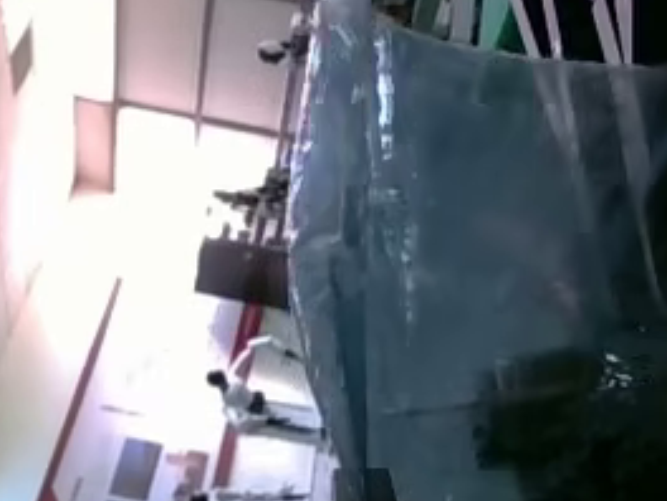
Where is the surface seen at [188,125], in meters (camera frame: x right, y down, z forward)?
(-1.384, -1.198, 9.378)

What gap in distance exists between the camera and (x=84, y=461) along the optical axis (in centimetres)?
824.9

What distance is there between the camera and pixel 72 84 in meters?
9.384

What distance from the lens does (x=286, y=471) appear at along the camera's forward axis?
8.311 meters

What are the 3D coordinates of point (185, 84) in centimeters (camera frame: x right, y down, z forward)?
(-138.8, -155.9, 920.7)

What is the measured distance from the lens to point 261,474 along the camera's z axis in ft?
27.213

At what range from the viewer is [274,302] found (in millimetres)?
8741

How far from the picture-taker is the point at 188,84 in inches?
362.50

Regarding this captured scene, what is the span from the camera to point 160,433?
8.412 metres

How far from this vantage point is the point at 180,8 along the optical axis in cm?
874.7

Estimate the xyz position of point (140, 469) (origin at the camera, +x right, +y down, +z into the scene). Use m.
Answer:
(-1.564, 1.747, 8.233)

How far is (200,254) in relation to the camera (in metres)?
8.812

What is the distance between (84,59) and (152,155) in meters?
1.134
